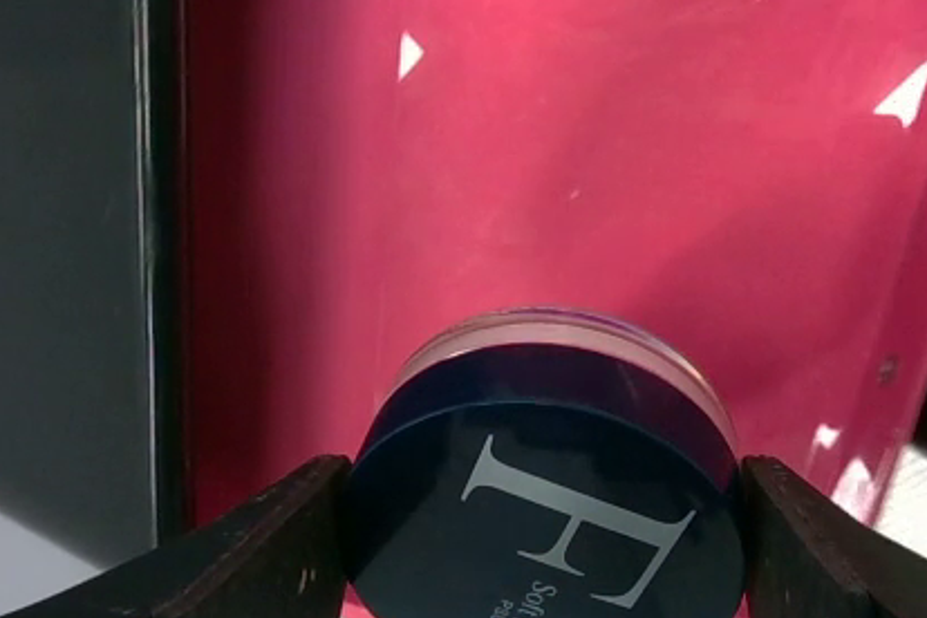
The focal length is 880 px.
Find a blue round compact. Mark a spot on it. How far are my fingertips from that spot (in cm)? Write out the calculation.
Where the fingertips would meet: at (542, 478), depth ≈ 14.9 cm
Blue round compact: at (536, 545), depth ≈ 13.1 cm
Ahead = object depth − fingertip depth = 13.1 − 14.9 = -1.8 cm
Right of the fingertips ≈ 0.0 cm
Down from the fingertips ≈ 0.8 cm
Distance = √(ahead² + right² + down²) = √((-1.8)² + 0.0² + 0.8²) = 2.0 cm
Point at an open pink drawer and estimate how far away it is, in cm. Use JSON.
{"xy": [594, 126], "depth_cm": 25.8}
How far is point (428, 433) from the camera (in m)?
0.123
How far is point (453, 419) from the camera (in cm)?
12.1
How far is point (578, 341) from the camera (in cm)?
13.4
